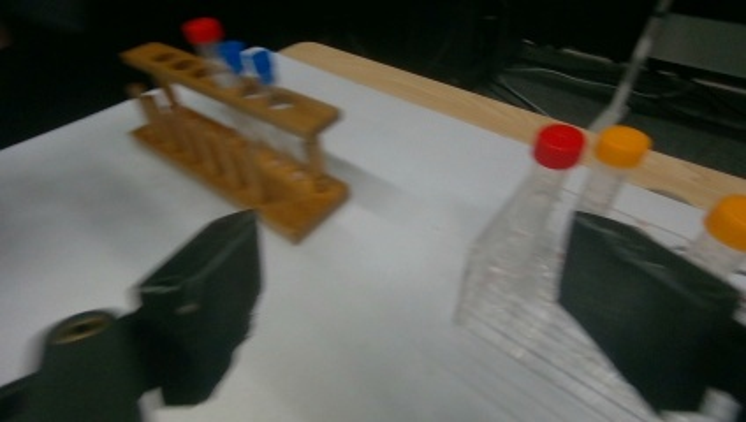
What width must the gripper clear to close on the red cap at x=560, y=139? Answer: 1.9cm
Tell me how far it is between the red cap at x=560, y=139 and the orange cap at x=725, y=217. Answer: 6.4cm
